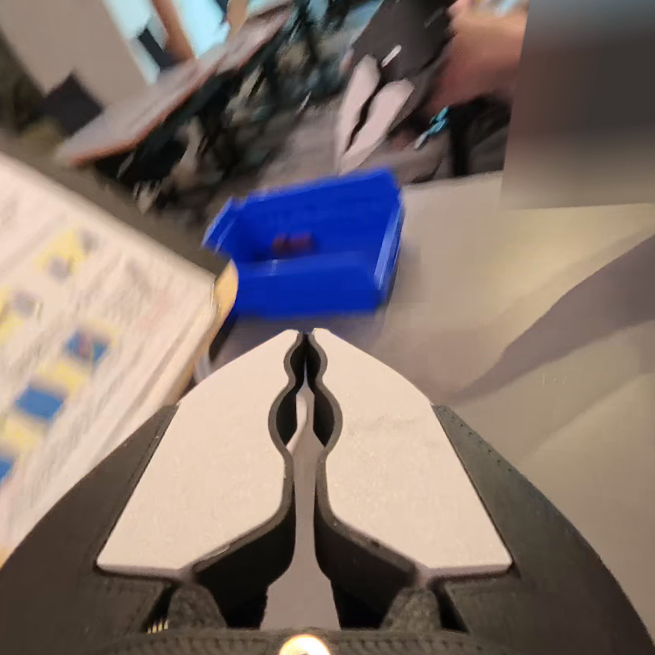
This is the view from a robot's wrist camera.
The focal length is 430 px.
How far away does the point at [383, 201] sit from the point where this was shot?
Maybe 68.5 cm.
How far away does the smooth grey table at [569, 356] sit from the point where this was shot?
Maybe 45.2 cm.
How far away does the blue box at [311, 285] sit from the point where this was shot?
Maybe 57.3 cm.
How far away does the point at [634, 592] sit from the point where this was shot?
Maybe 29.6 cm.
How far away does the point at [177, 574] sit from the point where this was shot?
Maybe 5.8 cm.
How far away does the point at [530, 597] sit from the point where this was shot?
Maybe 5.7 cm.
